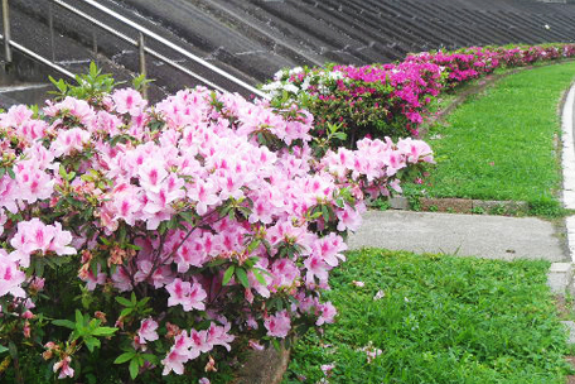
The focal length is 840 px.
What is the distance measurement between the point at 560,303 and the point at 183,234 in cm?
280

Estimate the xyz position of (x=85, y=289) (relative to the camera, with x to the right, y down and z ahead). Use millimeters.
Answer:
(-641, 310, 2678)

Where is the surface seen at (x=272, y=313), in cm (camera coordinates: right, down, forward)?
(-5, 45, 313)

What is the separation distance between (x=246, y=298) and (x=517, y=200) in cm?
507

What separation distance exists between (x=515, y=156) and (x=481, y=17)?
80.8ft

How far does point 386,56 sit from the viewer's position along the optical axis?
698 inches

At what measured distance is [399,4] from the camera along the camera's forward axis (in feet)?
83.3

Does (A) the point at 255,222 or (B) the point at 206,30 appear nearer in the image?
(A) the point at 255,222

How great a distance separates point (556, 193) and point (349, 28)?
10.8 meters

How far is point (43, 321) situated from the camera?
2.71m

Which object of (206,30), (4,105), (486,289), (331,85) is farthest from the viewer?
(206,30)

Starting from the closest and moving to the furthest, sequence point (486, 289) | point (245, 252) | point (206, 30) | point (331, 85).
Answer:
point (245, 252), point (486, 289), point (331, 85), point (206, 30)

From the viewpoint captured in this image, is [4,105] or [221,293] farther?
[4,105]

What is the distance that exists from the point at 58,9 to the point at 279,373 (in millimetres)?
6007

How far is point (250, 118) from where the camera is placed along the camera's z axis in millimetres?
3788

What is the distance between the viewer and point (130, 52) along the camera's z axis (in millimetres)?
8860

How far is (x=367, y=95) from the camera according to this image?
8555 mm

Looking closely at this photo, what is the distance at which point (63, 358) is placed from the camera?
2.54 metres

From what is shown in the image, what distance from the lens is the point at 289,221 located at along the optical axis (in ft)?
9.71

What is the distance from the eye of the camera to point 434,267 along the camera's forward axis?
538 cm

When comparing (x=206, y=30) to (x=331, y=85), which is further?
(x=206, y=30)

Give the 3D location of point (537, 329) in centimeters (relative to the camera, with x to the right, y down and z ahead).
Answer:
(130, 71, 435)

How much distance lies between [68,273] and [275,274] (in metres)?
0.72
